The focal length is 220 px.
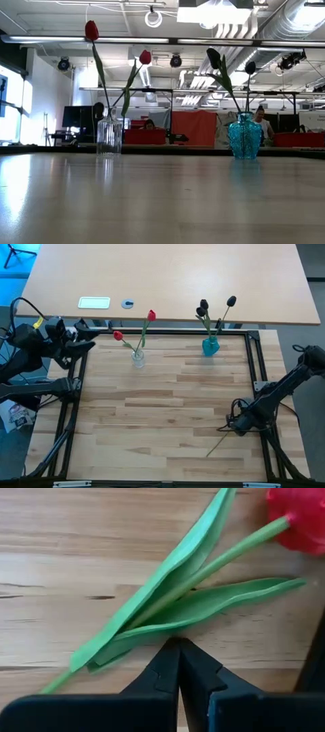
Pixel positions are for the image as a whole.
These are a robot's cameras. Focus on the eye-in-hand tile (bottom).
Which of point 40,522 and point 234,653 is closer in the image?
point 40,522

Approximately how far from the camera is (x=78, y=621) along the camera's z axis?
97 mm

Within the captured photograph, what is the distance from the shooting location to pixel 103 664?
0.340 feet

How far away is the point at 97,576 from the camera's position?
90mm

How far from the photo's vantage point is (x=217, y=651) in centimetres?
10.9

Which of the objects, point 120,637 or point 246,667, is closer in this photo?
point 120,637

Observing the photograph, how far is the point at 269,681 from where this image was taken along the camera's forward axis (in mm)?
118

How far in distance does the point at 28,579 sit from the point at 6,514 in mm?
24

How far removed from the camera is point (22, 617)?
0.309 feet

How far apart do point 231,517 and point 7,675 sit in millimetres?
125

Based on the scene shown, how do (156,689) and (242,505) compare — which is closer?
(156,689)

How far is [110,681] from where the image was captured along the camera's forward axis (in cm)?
11.1

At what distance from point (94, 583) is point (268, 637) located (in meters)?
0.09

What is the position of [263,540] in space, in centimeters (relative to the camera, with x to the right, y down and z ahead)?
(3.6, -2.5, 7.9)

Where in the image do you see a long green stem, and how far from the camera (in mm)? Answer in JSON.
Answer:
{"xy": [210, 565], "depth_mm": 86}

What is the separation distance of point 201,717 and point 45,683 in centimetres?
8.2

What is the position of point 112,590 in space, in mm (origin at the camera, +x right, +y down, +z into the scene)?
(-21, -8, 92)

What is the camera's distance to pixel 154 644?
10.5cm
